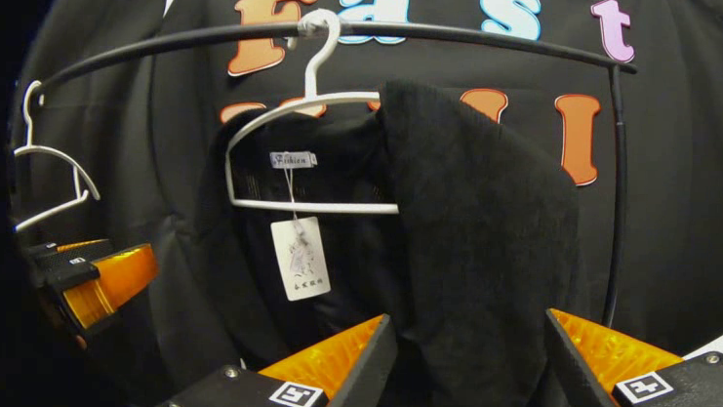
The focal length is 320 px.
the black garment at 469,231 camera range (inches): 7.5
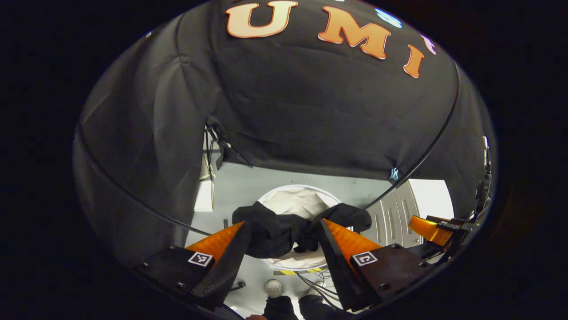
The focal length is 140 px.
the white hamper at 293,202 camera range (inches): 25.0
